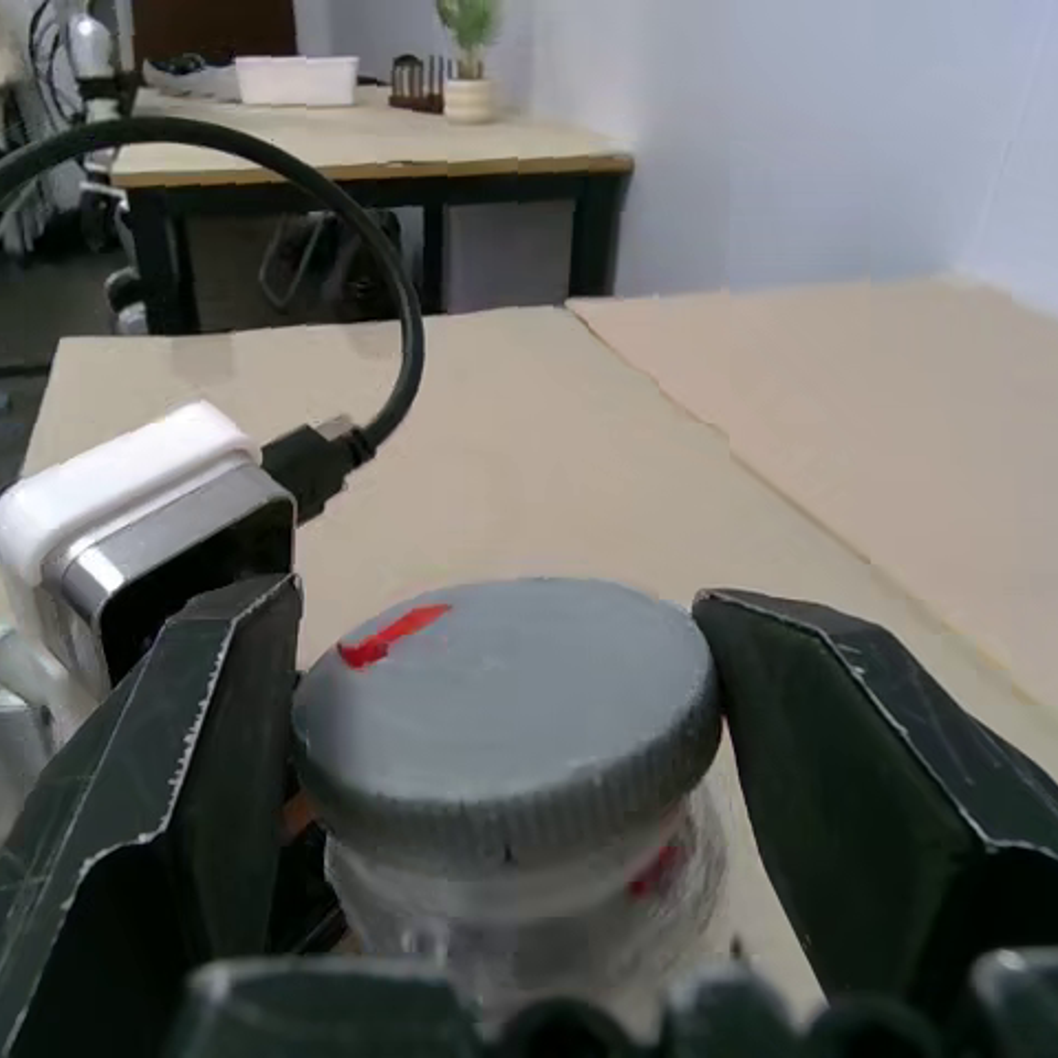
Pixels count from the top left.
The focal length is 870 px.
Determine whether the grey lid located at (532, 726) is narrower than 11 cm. Yes
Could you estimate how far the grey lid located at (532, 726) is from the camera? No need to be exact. About 3 in
